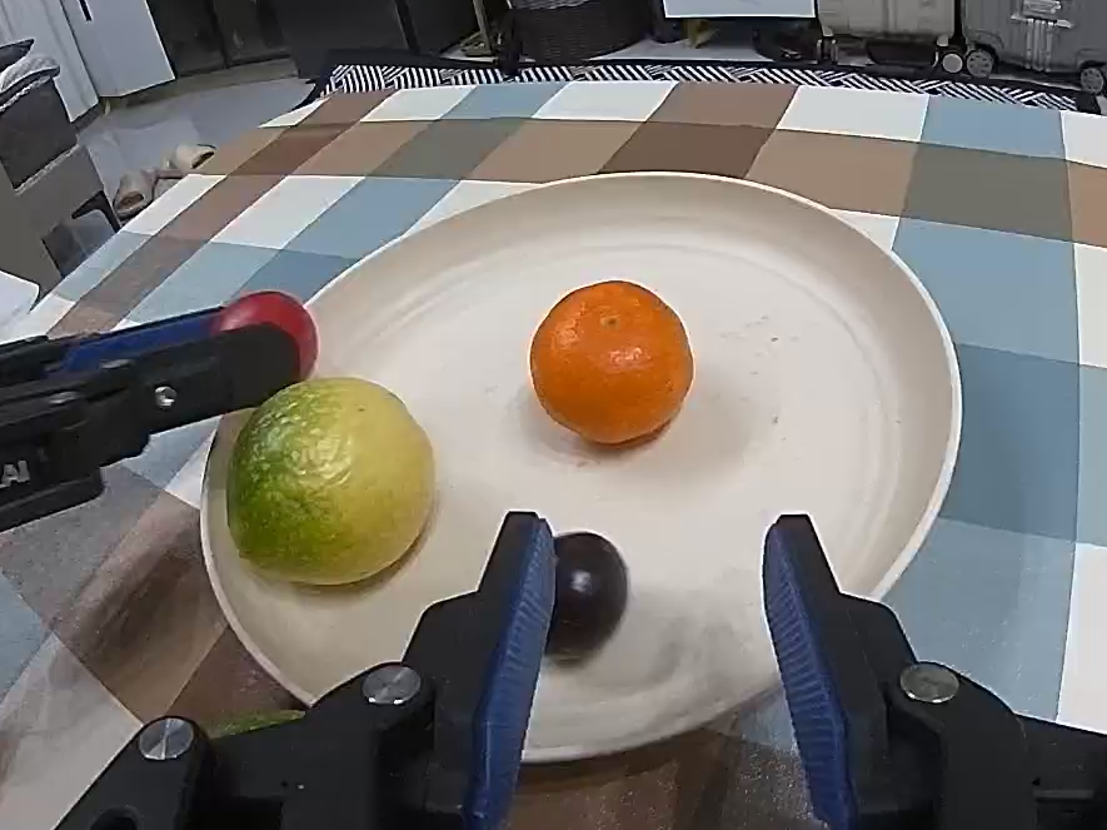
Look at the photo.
Q1. To stop the orange at (613,361) from being pushed sideways into the green-yellow citrus, which side of the orange at (613,361) should a stopper go on, right or left, as the camera sees it?
A. right B. left
A1. B.

Q2. Shifting the green-yellow citrus which way, left or right in the camera view, would widen the horizontal gap between it and the orange at (613,361)?
A. left B. right
A2. A.

Q3. Printing this photo line by line beginning at the top, would the red fruit at (272,317) start printing earlier than the green-yellow citrus?
A. yes B. no
A3. A.

Q4. If I flick the red fruit at (272,317) sideways toward whichever left-or-right border of the image is closest, does it go right or left?
A. left B. right
A4. A.

Q5. Which direction, left or right, is a sideways-moving arm going if it passes over the red fruit at (272,317) before the small dark fruit at (586,595)?
A. left B. right
A5. B.

